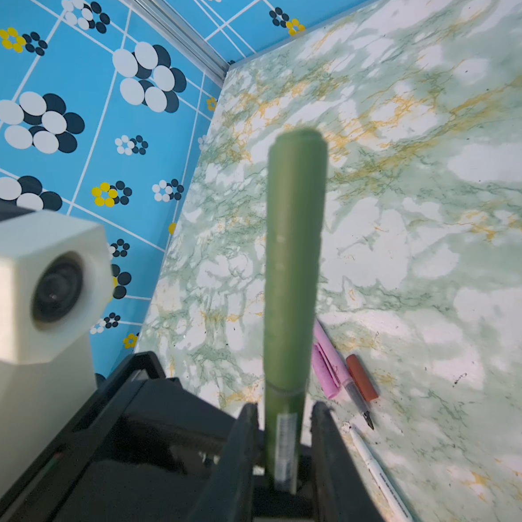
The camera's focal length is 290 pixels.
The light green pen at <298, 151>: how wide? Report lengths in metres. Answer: For the light green pen at <298, 151>, the width is 0.011 m.
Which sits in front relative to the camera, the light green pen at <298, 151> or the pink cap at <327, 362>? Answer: From the camera's viewpoint, the closer of the light green pen at <298, 151> and the pink cap at <327, 362> is the light green pen.
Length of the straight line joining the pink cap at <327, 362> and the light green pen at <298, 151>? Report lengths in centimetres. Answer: From the pink cap at <327, 362> to the light green pen at <298, 151> it is 28.6 cm.
